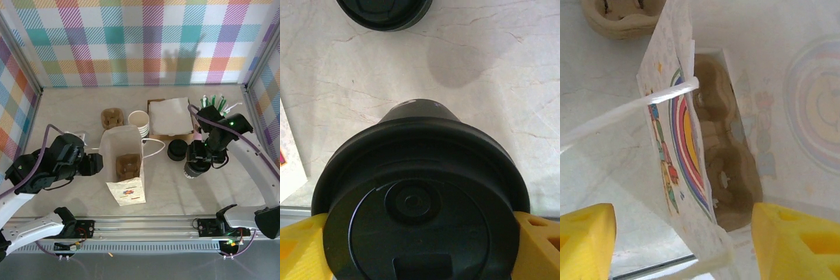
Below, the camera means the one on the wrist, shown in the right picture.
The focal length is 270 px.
the brown cardboard cup tray located at column 723, row 149 L/R of the gripper: Right
gripper approach offset of the brown cardboard cup tray located at column 723, row 149: 22.1 cm
